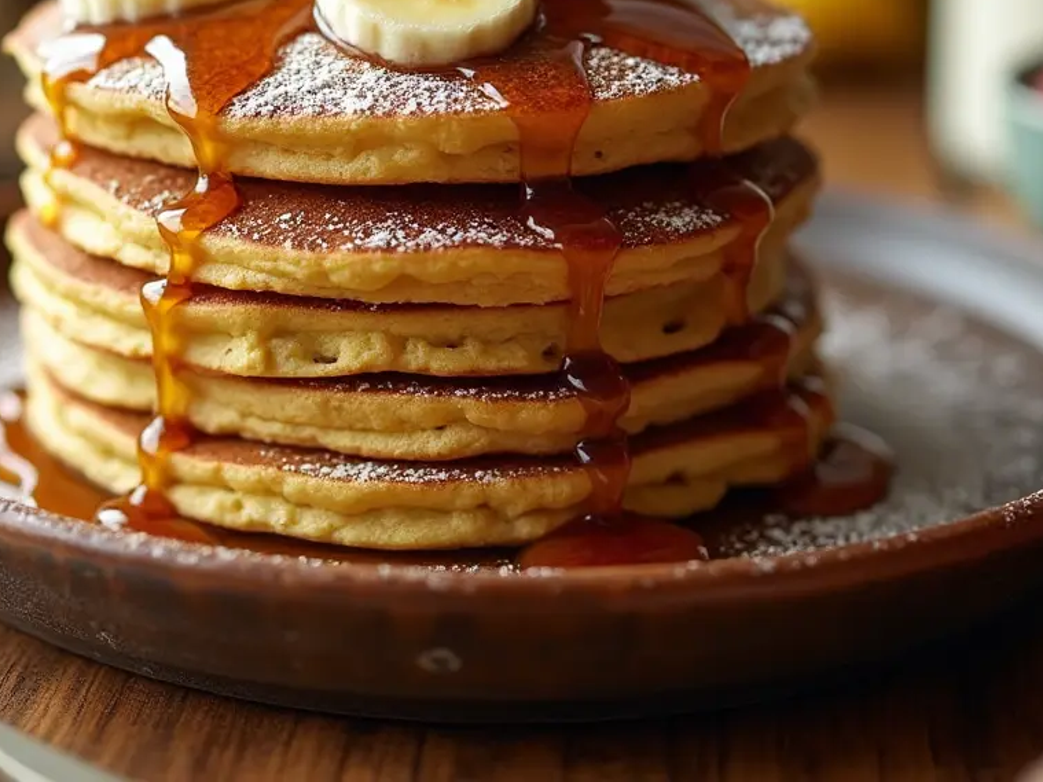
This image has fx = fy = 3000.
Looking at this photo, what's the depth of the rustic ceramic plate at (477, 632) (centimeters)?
The depth is 37.7 centimeters.
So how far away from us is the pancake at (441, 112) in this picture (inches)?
It's about 16.3 inches away.
